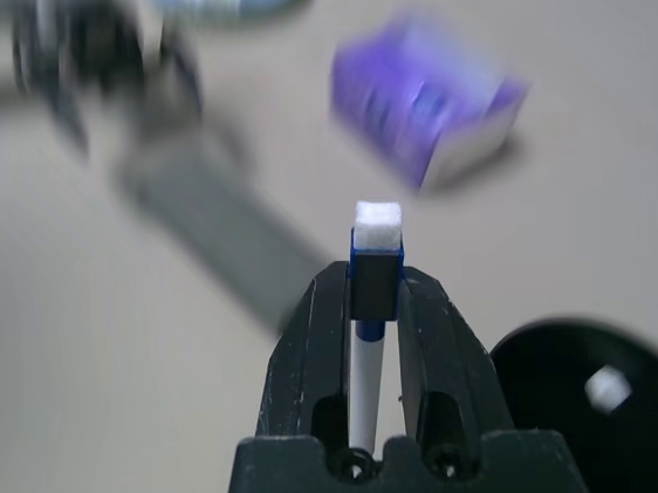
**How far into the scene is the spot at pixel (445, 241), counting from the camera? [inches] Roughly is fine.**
13 in.

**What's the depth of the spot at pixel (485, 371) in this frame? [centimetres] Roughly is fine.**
9 cm.

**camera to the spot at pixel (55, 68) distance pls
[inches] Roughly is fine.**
11 in.

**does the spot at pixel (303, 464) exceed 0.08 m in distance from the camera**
No.

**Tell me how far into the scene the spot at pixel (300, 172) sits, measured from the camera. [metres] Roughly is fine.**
0.35 m.

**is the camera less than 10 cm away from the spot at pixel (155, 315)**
No.

